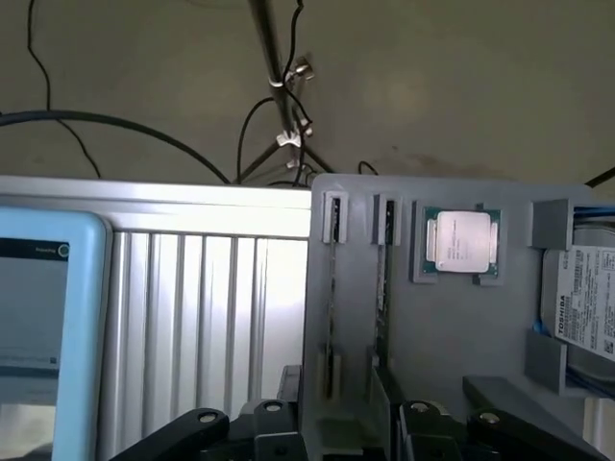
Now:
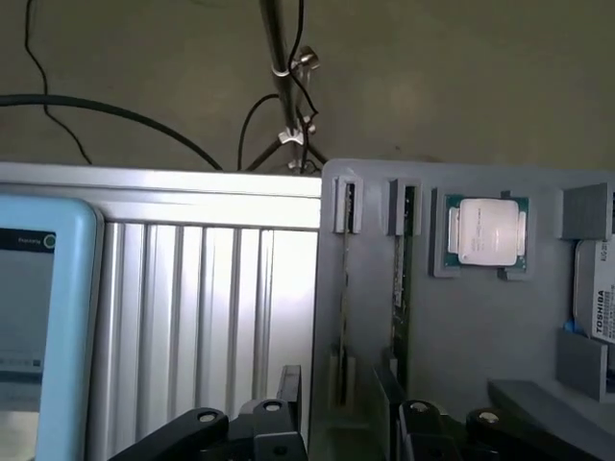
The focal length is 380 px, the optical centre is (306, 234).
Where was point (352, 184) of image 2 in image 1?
[337, 199]
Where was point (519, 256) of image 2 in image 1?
[491, 264]
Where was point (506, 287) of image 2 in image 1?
[480, 292]
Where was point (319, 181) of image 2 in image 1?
[309, 193]
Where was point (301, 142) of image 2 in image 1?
[298, 145]
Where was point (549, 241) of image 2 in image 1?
[520, 249]
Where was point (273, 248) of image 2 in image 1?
[267, 255]
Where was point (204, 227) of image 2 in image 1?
[203, 236]
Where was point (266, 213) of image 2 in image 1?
[261, 223]
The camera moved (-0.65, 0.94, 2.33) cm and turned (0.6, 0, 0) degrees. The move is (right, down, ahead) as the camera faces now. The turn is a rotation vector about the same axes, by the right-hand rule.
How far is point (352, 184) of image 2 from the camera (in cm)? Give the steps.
Match in image 1: (337, 199)
Lens distortion: small
Without the rotation = (337, 199) rotated by (-0.6, 0, 0) degrees = (337, 203)
Parallax in y = 203 - 184 = 19 px
Pixels from centre = 203 - 234 = -31 px
Depth = (focal length * move down - pixels from centre * move ahead) / parallax = (380 * 0.94 - (-31) * 2.33) / 19 = (357.2 - (-72.23)) / 19 = 429.43 / 19 = 22.6 cm
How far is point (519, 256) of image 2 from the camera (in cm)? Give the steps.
Match in image 1: (491, 264)
Lens distortion: small
Without the rotation = (491, 264) rotated by (-0.6, 0, 0) degrees = (491, 268)
Parallax in x = 491 - 519 = -28 px
Pixels from centre = 491 - 306 = 185 px
Depth = (focal length * move right - pixels from centre * move ahead) / parallax = (380 * (-0.65) - 185 * 2.33) / (-28) = (-247 - 431.05) / (-28) = -678.05 / (-28) = 24.2 cm
